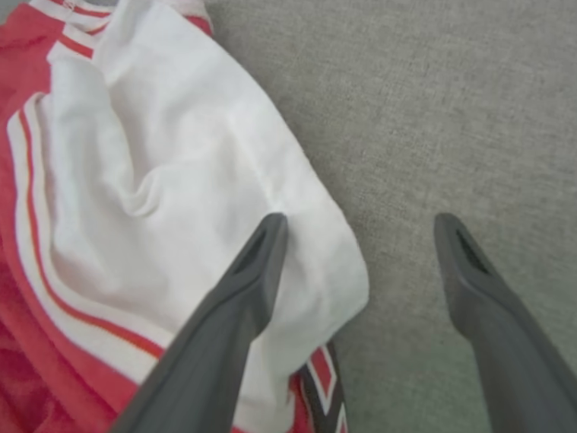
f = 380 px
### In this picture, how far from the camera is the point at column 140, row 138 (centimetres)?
13.1 centimetres

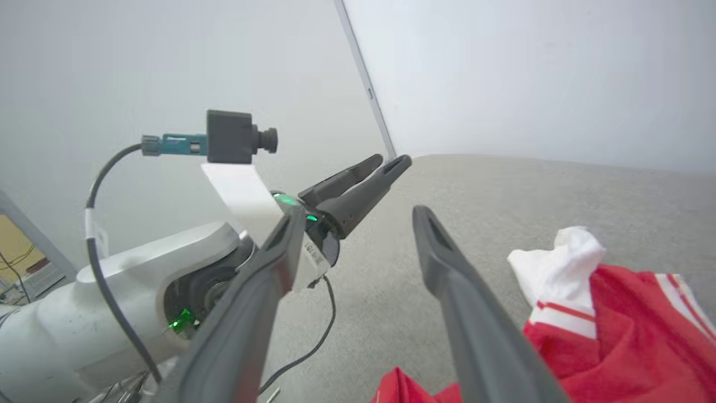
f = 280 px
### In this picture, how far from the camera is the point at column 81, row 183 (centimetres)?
59.4 centimetres

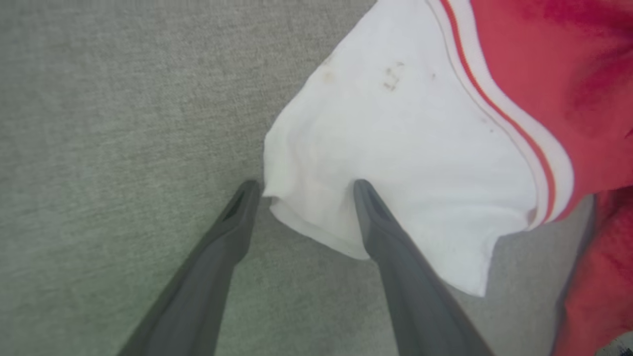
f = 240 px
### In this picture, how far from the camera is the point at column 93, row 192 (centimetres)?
9.0 centimetres

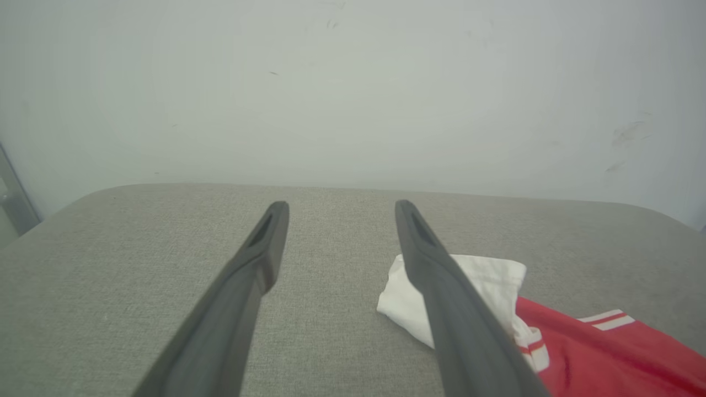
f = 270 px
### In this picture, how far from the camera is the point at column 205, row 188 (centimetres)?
44.2 centimetres

